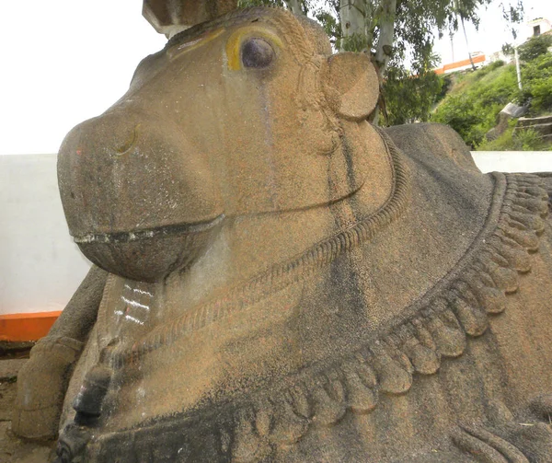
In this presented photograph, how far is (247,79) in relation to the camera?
1172 millimetres

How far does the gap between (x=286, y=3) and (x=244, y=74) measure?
5968 millimetres

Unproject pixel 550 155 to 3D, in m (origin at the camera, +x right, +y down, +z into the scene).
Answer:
(2.71, -0.75, 4.91)

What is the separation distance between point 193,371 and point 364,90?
83cm

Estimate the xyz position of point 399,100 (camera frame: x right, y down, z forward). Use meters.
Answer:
(1.80, -1.90, 7.25)

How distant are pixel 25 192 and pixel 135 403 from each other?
2.83m

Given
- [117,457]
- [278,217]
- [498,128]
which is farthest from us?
[498,128]

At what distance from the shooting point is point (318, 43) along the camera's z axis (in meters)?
1.28

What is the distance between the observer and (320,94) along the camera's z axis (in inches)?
48.5

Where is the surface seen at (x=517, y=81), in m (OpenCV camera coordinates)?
(10.14, -6.29, 20.94)

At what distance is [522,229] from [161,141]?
0.93m

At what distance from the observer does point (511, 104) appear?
57.4 feet

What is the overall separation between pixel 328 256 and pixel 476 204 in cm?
51

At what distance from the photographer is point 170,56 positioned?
1281 mm

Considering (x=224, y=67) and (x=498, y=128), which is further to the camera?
(x=498, y=128)

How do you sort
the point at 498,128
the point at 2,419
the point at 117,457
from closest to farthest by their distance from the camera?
1. the point at 117,457
2. the point at 2,419
3. the point at 498,128

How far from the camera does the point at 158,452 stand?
987mm

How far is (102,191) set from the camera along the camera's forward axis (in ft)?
3.43

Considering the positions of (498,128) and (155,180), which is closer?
(155,180)

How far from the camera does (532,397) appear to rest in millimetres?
1111

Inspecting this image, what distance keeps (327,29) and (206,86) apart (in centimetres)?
642

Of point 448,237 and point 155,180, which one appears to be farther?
point 448,237

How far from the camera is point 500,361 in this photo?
111 centimetres
